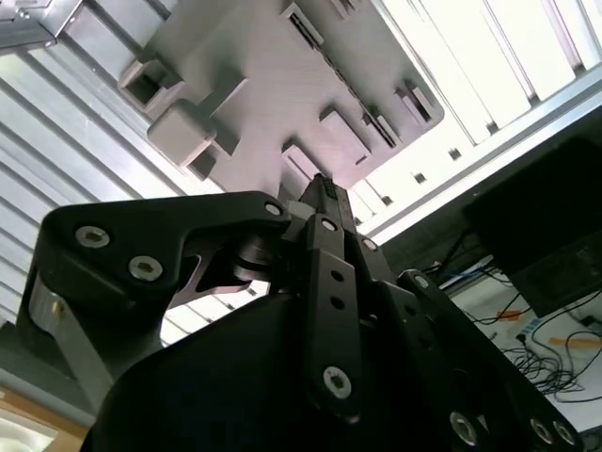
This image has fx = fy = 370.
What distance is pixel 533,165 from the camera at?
1.180 metres
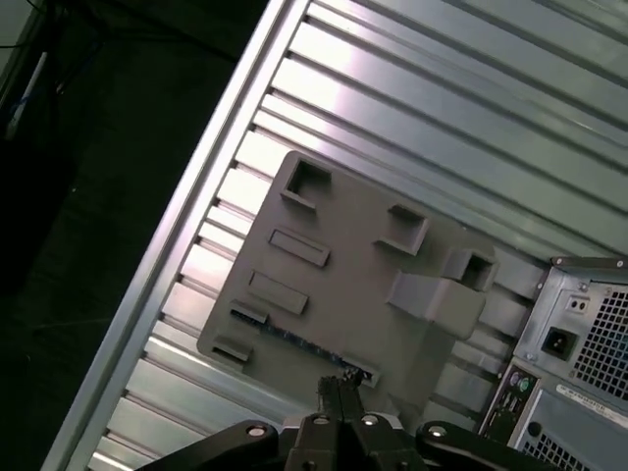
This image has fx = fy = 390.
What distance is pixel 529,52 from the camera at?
0.378 metres
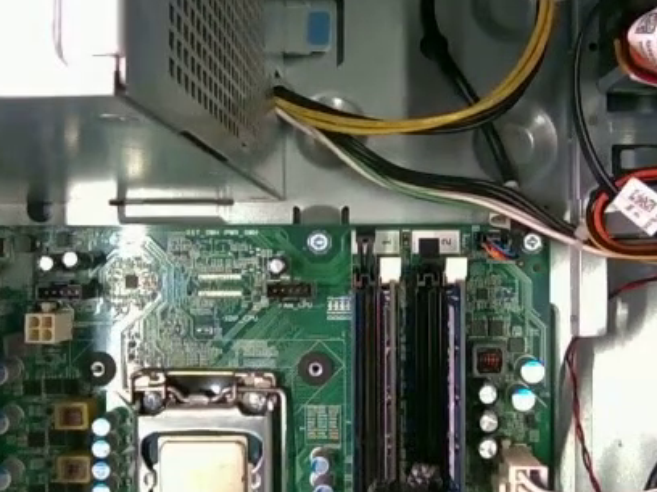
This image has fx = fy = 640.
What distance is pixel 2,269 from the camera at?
0.226 metres
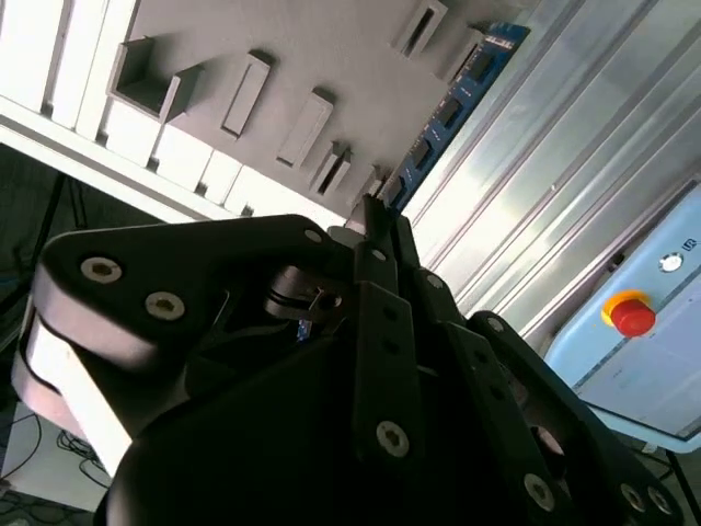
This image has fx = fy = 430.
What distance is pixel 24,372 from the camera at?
0.081 metres
